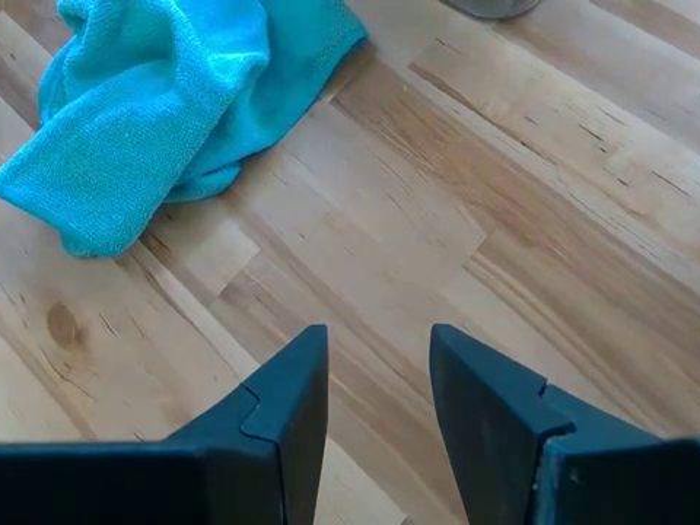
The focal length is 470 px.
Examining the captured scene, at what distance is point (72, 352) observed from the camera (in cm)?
26.4

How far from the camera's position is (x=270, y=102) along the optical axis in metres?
0.27

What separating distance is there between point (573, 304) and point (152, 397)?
0.721 feet

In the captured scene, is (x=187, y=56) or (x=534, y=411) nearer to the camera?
(x=534, y=411)

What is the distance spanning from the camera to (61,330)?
0.27m

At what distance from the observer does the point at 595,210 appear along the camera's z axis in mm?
236

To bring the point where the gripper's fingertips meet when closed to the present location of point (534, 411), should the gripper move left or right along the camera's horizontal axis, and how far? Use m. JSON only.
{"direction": "right", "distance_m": 0.017}

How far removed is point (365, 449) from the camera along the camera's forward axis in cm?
22.7

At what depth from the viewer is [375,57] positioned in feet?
0.91

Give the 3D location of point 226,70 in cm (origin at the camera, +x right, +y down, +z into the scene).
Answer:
(-6.4, -9.9, 24.3)

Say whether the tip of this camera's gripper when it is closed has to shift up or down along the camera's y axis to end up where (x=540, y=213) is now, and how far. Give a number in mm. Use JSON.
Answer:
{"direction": "up", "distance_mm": 43}

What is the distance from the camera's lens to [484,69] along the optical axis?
0.27 meters

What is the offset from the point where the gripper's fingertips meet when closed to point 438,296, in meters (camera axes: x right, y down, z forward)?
(0.036, -0.002, 0.129)

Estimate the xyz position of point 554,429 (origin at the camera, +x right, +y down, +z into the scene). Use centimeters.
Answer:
(2.7, 2.2, 6.2)

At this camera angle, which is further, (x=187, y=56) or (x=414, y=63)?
(x=414, y=63)

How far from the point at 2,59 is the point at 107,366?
0.24 metres

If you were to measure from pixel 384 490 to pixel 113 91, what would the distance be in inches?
9.61

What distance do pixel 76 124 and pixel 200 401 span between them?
0.523ft

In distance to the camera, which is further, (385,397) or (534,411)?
(385,397)

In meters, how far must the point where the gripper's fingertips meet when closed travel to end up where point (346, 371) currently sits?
0.13

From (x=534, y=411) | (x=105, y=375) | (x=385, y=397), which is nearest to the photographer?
(x=534, y=411)

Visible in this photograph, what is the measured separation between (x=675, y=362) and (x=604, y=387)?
33mm

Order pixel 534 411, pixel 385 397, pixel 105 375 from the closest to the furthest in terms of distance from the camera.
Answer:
pixel 534 411 → pixel 385 397 → pixel 105 375

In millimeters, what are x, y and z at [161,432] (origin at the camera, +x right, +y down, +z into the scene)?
(-99, 89, 245)

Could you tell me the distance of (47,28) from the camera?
328 millimetres

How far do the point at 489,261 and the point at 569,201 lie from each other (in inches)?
1.98

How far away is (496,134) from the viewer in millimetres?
254
